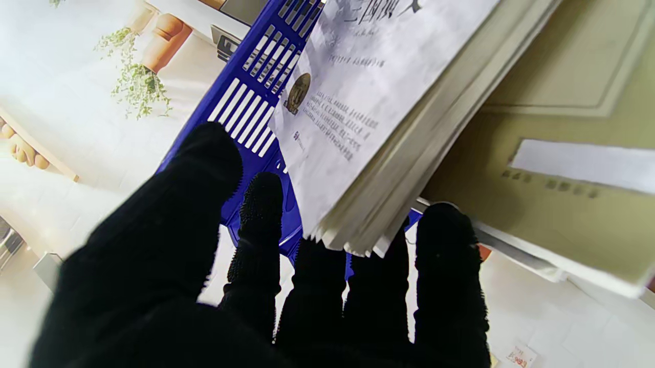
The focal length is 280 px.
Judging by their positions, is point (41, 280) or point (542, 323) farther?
point (41, 280)

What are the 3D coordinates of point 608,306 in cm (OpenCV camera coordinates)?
(52.1, 20.2, 48.7)

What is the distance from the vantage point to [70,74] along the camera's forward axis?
2.199ft

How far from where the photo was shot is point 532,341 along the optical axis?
476 mm

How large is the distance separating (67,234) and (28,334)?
24.5cm

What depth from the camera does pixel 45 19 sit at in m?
0.706

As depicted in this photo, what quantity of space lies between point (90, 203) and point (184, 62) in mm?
377

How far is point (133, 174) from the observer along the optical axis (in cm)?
60.4

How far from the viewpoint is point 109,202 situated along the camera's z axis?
60.9 centimetres

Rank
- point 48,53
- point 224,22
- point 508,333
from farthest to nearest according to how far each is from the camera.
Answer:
point 48,53 > point 224,22 > point 508,333

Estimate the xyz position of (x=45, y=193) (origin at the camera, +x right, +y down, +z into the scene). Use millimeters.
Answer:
(-635, 2, 645)

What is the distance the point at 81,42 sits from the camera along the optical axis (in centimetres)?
67.5

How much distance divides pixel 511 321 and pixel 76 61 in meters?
1.088

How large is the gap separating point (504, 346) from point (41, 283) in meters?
0.963

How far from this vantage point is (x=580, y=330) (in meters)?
0.480

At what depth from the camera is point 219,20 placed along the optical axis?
0.596 metres

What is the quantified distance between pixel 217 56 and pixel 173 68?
106 millimetres

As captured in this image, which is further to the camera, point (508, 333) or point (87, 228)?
point (87, 228)

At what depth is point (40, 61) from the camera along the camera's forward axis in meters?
0.693

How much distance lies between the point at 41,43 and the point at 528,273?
1217 millimetres

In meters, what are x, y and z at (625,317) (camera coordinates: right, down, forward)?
(0.551, 0.221, 0.485)

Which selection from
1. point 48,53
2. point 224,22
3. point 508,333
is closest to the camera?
point 508,333
